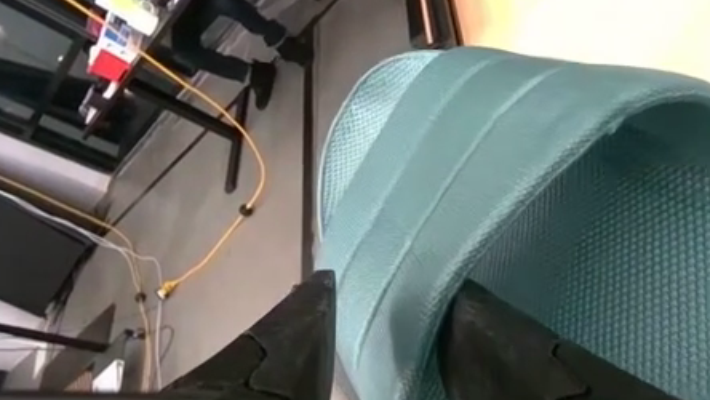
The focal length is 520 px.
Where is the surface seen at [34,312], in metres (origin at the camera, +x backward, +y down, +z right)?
(-4.262, 0.953, -2.710)

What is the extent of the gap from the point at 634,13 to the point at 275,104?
2.494 metres

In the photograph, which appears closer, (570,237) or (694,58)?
(570,237)

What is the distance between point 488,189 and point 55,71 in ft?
15.383

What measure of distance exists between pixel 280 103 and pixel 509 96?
2.682m

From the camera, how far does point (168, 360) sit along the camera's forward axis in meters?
2.589

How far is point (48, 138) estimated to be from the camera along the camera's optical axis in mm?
4670

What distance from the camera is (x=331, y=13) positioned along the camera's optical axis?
2641 millimetres

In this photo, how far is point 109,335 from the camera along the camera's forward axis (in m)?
3.373

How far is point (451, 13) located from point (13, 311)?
15.907 feet

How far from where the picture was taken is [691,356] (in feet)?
0.414

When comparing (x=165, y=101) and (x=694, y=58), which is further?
(x=165, y=101)

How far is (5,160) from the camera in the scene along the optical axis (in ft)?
14.611

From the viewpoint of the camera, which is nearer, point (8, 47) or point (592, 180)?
point (592, 180)

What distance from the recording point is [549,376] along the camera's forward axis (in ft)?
0.207

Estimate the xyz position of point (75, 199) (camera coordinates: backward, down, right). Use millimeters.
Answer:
(-4715, -8, -2593)

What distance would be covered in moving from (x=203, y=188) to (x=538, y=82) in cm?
312.2

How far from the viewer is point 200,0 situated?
222.4 cm

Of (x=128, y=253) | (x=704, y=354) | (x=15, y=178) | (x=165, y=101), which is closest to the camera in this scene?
(x=704, y=354)

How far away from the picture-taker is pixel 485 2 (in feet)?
1.550

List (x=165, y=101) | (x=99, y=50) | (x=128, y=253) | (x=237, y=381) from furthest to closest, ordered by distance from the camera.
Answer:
(x=128, y=253) → (x=165, y=101) → (x=99, y=50) → (x=237, y=381)

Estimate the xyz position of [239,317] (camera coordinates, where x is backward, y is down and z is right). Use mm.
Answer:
(-2231, 510, -504)

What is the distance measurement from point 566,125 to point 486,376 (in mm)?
49
